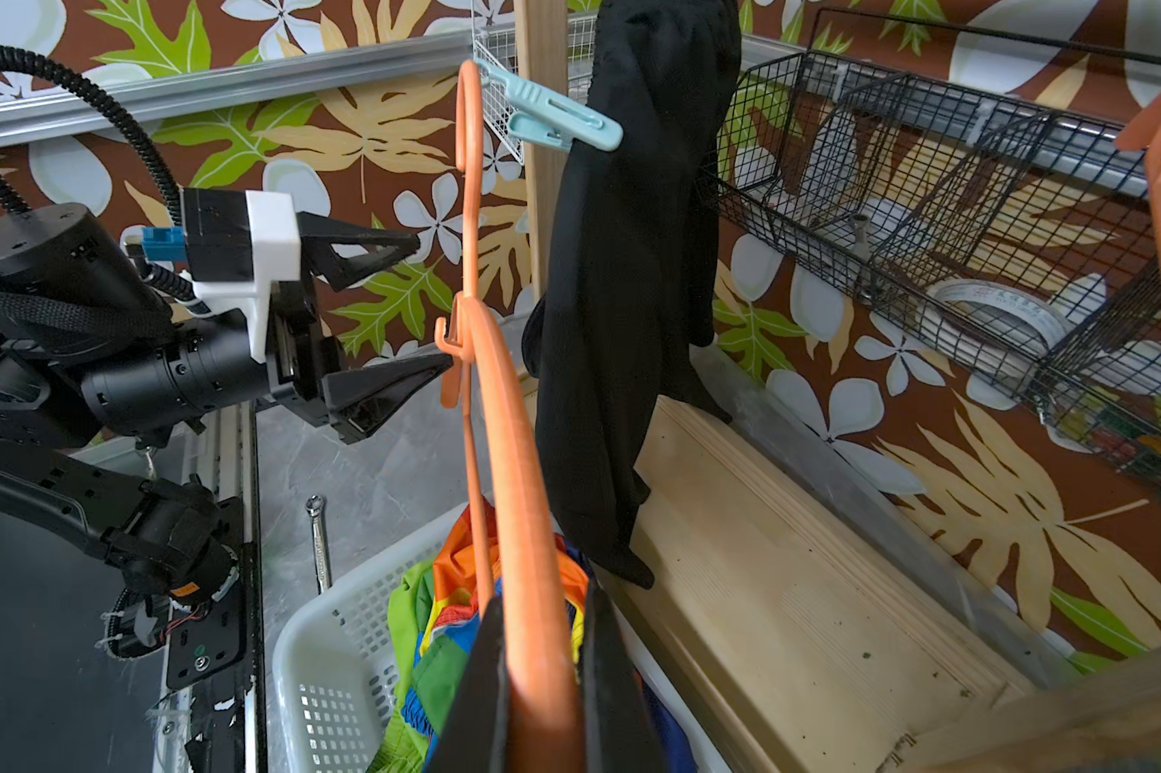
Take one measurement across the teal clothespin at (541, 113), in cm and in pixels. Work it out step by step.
Real span ≈ 2.6 cm
Opposite edges: (529, 141), (552, 90)
Span in pixels = √((552 - 529)² + (141 - 90)²) = 56 px
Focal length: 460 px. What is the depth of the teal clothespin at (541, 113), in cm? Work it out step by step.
Distance = focal length × real span / span in pixels = 460 × 2.6 / 56 = 21.4 cm
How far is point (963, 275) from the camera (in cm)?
44.0
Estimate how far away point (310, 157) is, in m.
0.592
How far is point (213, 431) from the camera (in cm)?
69.0
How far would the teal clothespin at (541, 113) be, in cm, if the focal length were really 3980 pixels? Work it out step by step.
Distance = focal length × real span / span in pixels = 3980 × 2.6 / 56 = 184.8 cm
